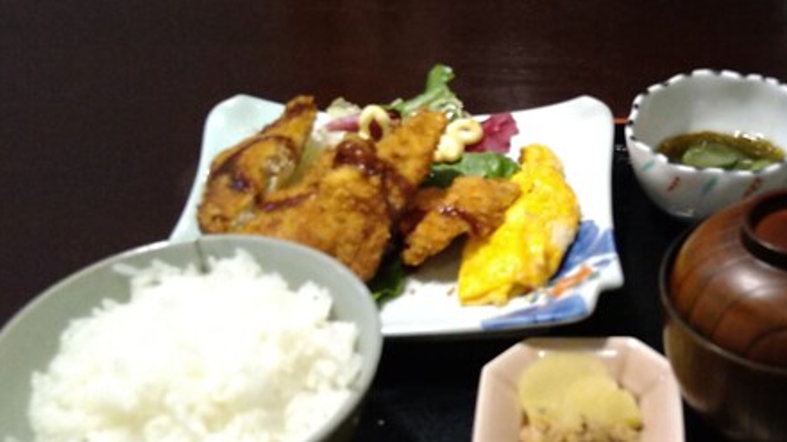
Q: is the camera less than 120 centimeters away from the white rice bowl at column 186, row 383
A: yes
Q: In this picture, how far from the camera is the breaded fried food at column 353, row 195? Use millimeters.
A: ~612 millimeters
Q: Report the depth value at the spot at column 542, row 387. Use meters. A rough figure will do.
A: ~0.54 meters
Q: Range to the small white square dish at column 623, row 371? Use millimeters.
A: ~555 millimeters
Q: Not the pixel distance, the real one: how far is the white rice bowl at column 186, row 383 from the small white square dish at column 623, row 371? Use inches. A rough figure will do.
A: ~7 inches
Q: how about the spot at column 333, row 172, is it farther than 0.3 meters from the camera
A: yes
